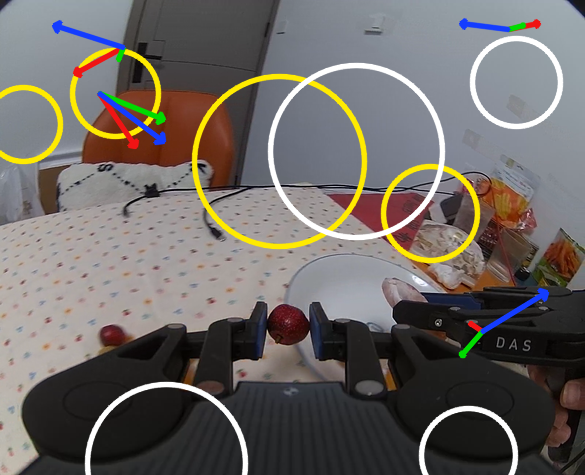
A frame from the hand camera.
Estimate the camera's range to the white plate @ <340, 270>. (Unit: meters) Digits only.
0.310

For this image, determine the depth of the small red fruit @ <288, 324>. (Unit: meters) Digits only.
0.134

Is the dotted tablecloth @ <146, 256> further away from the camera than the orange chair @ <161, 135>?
nope

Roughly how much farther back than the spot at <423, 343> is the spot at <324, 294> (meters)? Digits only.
0.204

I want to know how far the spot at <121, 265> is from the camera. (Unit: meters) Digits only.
0.269

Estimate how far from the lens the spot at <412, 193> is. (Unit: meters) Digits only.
0.828

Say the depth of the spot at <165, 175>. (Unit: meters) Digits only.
0.683

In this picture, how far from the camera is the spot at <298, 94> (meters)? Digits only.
1.272

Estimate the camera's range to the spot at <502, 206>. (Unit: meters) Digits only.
0.589

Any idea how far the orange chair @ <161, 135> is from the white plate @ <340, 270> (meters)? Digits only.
0.723

